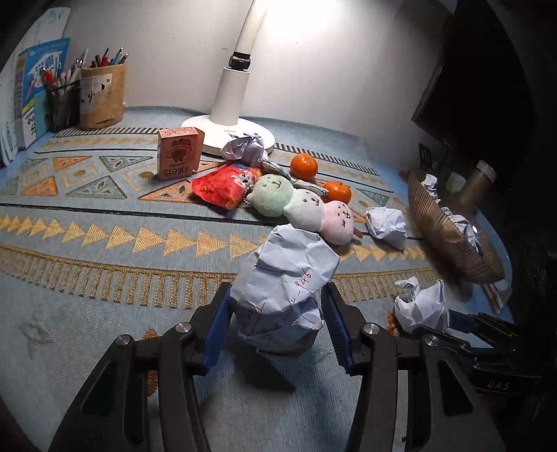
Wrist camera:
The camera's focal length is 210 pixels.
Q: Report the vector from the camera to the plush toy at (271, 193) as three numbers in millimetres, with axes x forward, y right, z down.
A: (204, -4, -37)
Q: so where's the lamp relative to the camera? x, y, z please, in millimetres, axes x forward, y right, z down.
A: (326, -90, -187)
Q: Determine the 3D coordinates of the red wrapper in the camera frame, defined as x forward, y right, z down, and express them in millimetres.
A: (199, -51, -43)
